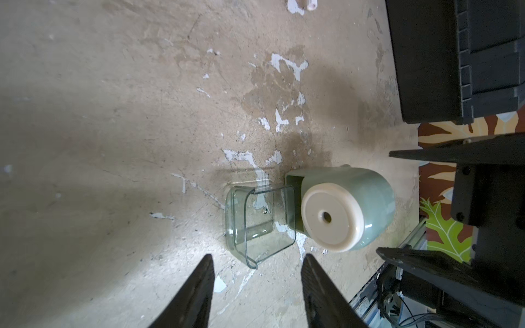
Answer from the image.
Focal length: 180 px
> how far left-right is the tray seen at x=257, y=224 relative to the hand
left by 0.003 m
> How far ahead of your fingertips is the tray seen at x=257, y=224, counting only the way the gripper faces?
~0.068 m
